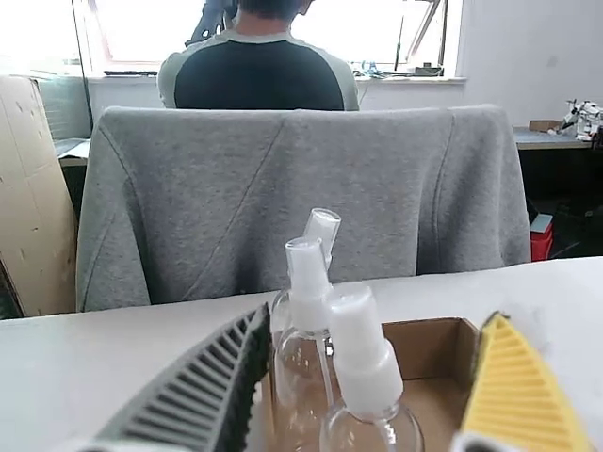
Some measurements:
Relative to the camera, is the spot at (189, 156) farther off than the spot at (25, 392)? yes
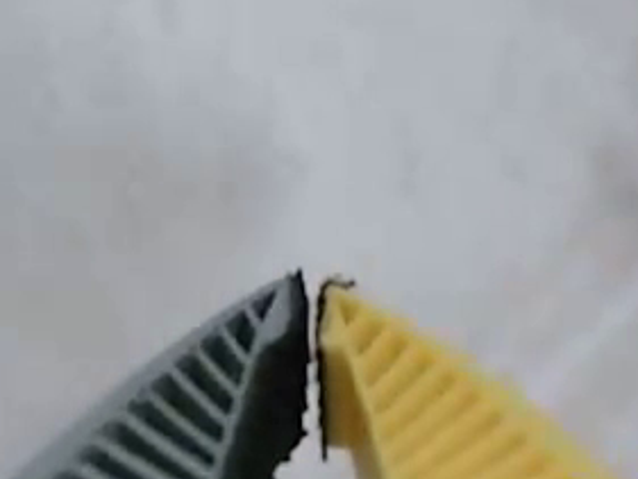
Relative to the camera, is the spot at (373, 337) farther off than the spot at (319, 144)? no
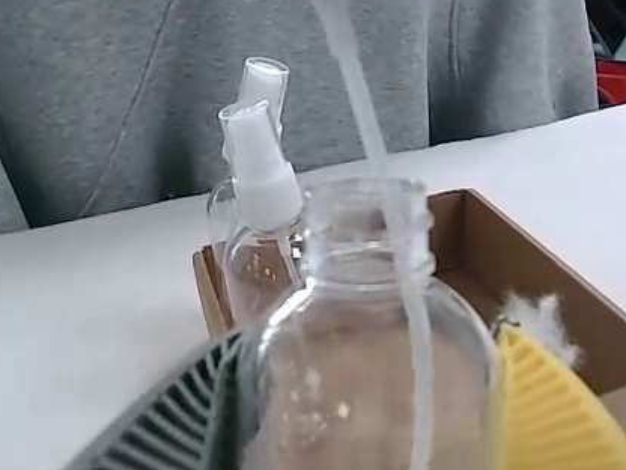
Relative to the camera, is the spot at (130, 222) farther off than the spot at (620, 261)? yes
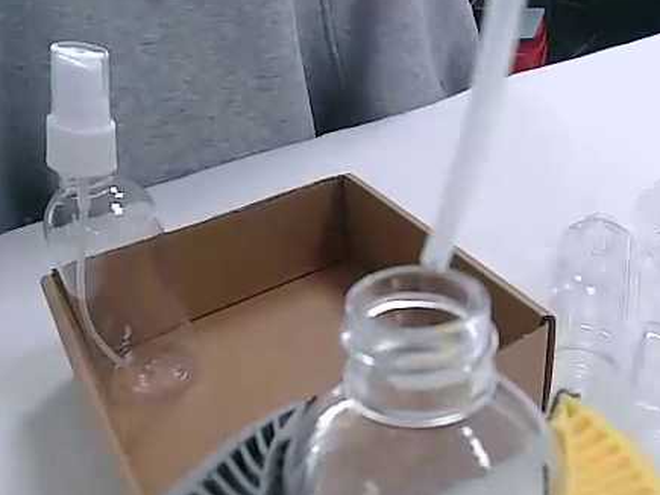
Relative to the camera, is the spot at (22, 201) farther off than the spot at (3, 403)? yes
